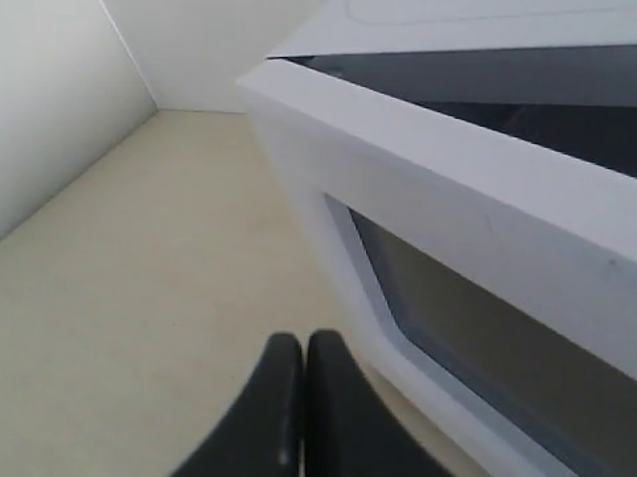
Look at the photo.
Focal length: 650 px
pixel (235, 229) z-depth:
74.2 cm.
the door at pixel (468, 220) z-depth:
22.9 cm.
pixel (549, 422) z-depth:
31.8 cm.
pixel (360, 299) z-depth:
41.9 cm.
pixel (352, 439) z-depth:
8.2 cm.
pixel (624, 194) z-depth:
18.8 cm.
